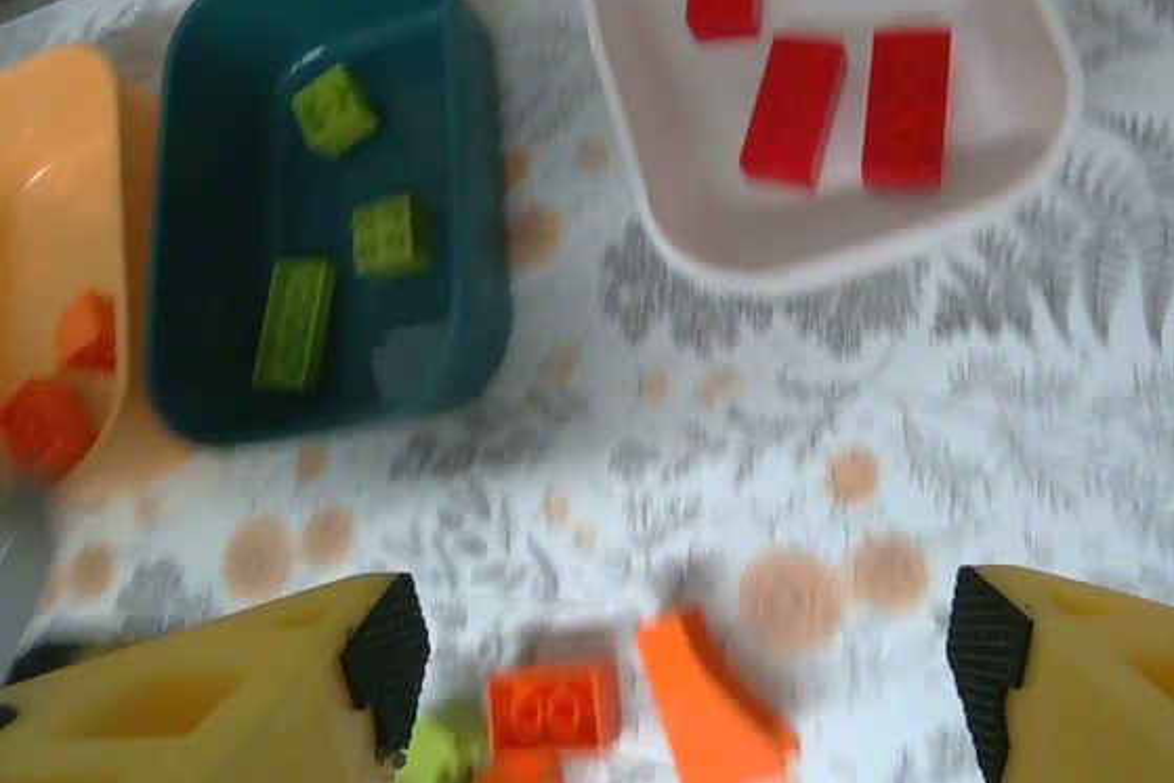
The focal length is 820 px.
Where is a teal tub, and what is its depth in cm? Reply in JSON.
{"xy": [479, 210], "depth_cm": 35.7}
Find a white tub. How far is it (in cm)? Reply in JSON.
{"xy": [820, 271], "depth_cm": 28.4}
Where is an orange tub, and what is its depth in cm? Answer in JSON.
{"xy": [64, 173], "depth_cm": 49.7}
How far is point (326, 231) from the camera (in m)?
0.430
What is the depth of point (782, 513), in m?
0.331
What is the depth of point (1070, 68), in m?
0.272
